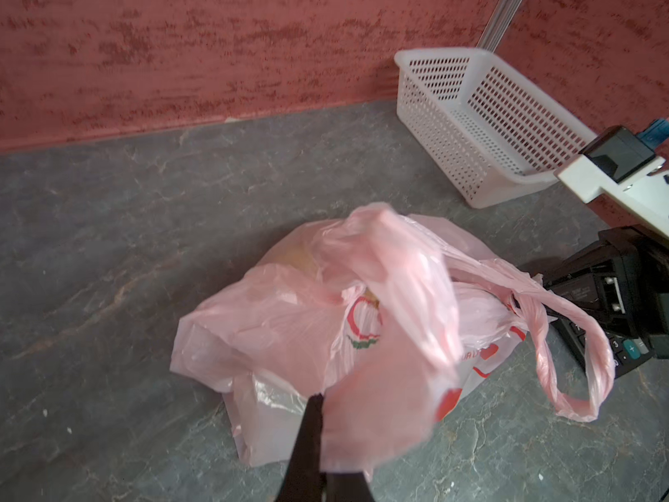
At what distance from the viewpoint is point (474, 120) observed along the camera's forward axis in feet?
2.189

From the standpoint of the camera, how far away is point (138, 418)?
26.4cm

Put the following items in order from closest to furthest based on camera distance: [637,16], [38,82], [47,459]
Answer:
[47,459]
[38,82]
[637,16]

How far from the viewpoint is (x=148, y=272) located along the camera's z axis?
34.0 centimetres

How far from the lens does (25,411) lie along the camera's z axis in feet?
0.821

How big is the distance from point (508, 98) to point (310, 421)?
0.739 metres

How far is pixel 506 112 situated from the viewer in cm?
61.7

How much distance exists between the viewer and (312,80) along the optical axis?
566 mm

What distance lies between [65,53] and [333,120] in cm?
42.0

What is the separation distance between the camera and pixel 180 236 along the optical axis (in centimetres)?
37.5

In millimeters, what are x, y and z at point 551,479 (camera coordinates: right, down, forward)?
(230, 226, 310)

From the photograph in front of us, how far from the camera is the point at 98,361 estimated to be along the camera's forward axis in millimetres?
282

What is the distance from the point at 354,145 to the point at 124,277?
42.6 cm

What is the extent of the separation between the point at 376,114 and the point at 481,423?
552 mm

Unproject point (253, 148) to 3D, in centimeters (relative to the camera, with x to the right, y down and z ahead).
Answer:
(-14.4, -17.0, 49.3)

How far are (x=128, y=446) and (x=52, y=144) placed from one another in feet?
1.438

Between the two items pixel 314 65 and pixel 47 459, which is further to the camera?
pixel 314 65

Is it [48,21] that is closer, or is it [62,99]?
[48,21]

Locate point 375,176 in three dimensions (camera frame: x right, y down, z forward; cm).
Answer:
(7.2, -12.6, 51.3)

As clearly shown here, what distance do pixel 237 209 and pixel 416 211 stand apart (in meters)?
0.290

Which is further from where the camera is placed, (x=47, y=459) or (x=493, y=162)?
(x=493, y=162)

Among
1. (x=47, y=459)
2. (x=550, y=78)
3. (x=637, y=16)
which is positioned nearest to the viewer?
(x=47, y=459)

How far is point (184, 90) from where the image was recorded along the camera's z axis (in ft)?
1.539
